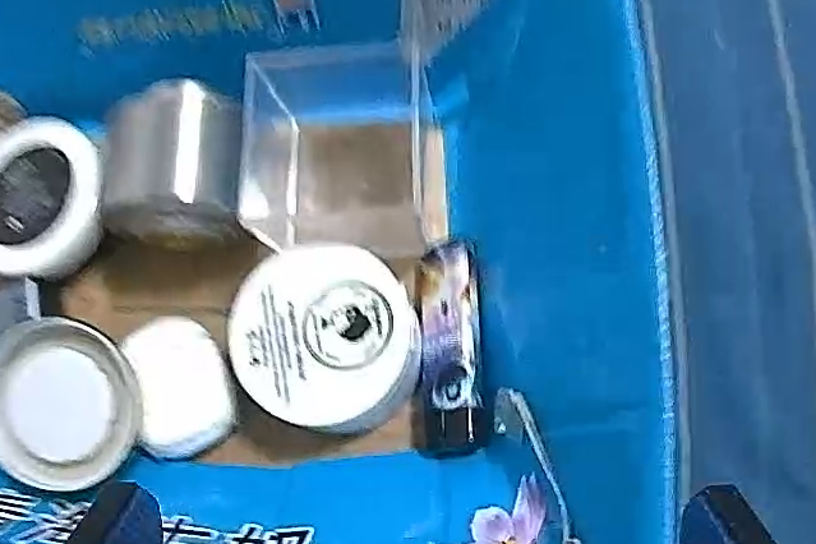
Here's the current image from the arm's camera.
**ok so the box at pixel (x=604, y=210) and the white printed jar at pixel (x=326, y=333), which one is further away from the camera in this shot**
white printed jar

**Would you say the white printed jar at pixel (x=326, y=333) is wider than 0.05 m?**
Yep

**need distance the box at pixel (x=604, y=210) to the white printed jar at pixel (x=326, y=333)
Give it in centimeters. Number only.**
12.2

